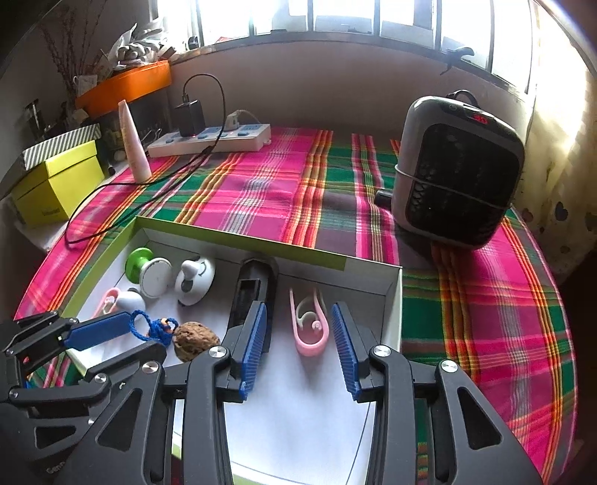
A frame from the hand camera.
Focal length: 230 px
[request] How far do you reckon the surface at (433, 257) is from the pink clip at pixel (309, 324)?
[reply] Around 13 cm.
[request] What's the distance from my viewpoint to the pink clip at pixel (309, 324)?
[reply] Around 14 cm.
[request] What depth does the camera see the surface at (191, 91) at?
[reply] Around 44 cm.
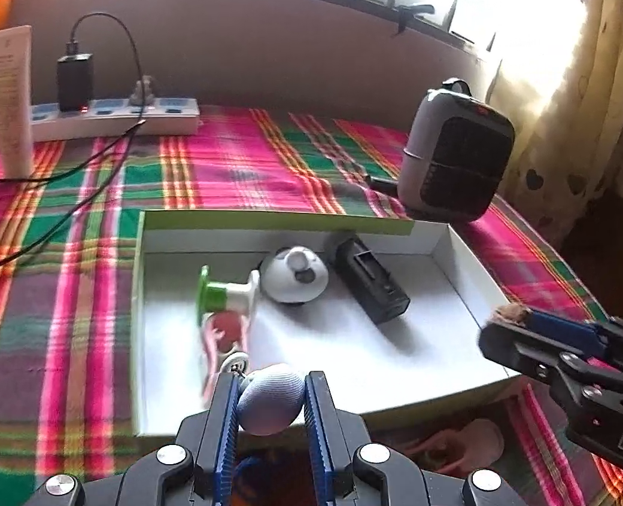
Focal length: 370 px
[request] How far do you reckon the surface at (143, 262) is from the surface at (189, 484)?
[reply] Around 17 cm.
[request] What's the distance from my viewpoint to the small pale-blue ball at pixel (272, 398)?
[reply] Around 10 cm.
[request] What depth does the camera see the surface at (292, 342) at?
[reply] Around 21 cm.
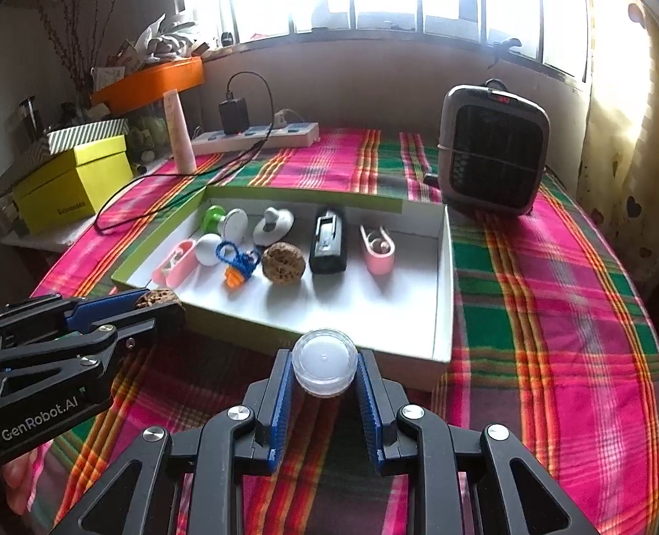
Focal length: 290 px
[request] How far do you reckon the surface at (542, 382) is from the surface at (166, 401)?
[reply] Around 24 cm.
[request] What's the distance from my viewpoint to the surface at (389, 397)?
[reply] Around 9 cm.
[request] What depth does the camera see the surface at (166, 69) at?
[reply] Around 41 cm.
